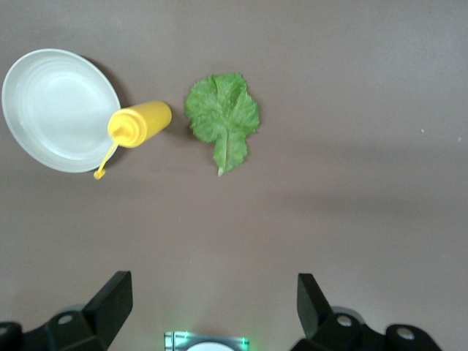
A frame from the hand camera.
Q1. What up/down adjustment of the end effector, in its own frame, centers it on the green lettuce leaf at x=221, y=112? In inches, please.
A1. 5.0 in up.

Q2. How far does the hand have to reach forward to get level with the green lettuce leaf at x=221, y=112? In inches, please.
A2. 12.2 in.

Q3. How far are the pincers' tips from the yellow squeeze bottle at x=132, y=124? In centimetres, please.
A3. 23.9 cm.

